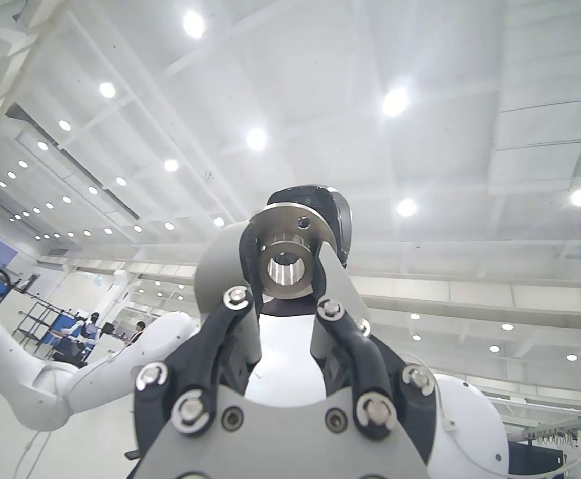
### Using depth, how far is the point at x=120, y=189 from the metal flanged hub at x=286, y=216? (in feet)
25

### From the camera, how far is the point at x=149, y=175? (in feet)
19

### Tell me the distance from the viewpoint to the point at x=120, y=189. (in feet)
20

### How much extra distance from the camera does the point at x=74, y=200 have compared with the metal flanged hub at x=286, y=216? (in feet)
21

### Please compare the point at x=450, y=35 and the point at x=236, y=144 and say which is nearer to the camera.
point at x=450, y=35

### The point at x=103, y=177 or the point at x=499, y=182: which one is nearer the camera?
point at x=499, y=182

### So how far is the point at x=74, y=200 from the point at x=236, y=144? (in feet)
17

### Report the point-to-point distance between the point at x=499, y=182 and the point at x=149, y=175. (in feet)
24

